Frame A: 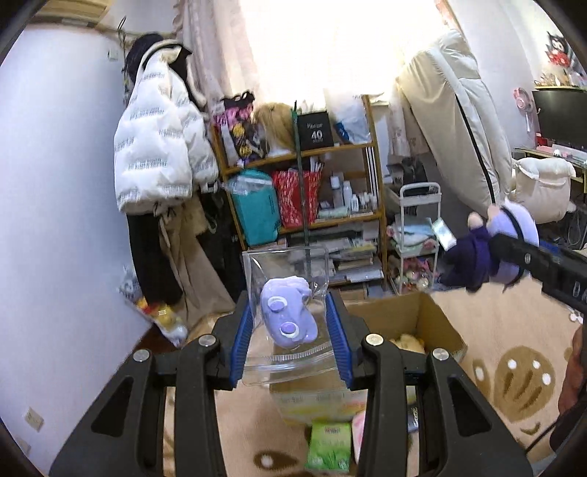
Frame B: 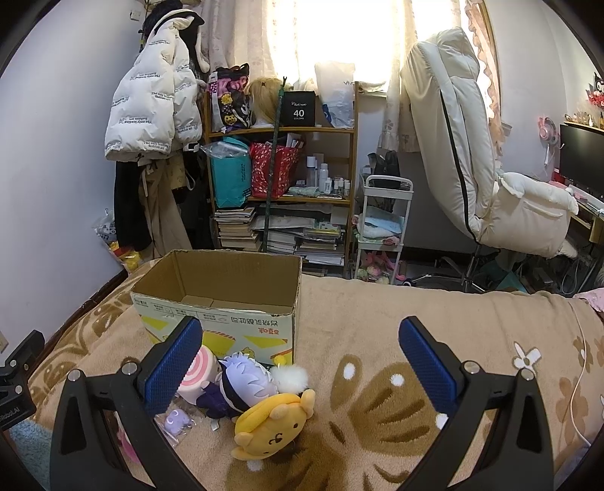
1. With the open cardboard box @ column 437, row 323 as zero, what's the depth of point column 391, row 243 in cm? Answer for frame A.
69.1
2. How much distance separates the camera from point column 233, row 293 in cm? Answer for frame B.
41.6
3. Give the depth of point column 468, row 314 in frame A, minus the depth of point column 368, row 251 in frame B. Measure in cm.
-86.8
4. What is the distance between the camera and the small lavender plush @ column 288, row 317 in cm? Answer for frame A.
10.8
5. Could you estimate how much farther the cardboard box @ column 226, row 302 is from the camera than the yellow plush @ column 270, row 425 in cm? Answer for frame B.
24.3
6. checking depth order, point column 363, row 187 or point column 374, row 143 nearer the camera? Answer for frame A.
point column 374, row 143
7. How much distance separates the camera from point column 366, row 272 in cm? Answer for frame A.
108.4
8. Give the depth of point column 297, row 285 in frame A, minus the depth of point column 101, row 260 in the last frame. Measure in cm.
-81.4
